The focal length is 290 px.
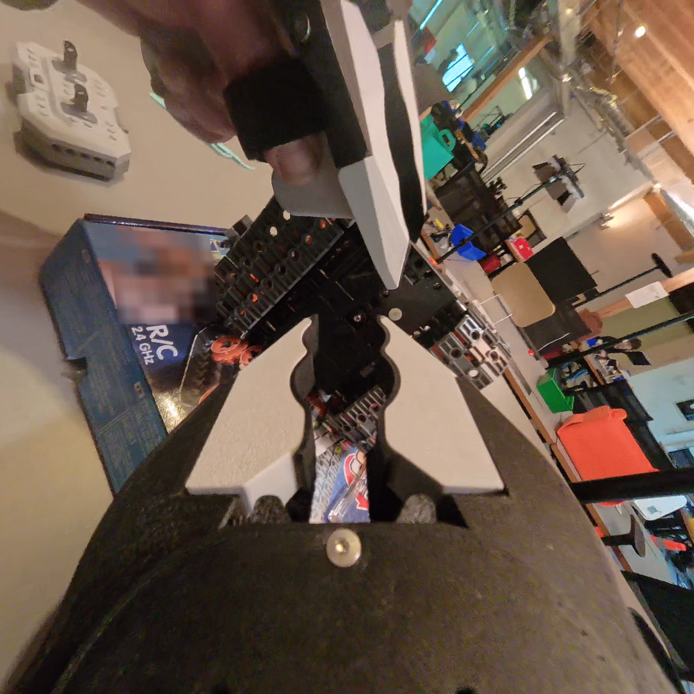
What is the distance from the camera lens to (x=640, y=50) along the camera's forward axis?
14.273 feet

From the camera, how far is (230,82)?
101 millimetres

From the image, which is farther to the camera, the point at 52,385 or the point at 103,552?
the point at 52,385

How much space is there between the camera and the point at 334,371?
18.8 cm

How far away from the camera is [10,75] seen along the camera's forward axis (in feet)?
0.798

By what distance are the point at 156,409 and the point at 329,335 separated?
0.101 meters

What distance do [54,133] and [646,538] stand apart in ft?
9.779

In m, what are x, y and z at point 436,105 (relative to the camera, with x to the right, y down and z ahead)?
(1.171, -3.147, 3.797)

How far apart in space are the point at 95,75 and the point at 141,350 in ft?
0.931

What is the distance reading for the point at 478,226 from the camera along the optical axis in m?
2.812

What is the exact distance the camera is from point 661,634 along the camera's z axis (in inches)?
50.54

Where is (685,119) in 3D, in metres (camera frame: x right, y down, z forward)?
(5.009, -3.365, 4.313)

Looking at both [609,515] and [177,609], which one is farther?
[609,515]

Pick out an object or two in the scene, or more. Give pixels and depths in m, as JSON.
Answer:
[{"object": "blue toy box", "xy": [101, 356], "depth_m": 0.168}]

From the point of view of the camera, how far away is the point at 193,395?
167 millimetres

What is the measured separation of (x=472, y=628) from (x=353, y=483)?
177 millimetres

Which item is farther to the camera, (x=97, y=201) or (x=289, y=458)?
(x=97, y=201)

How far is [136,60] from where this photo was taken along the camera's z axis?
35.2cm
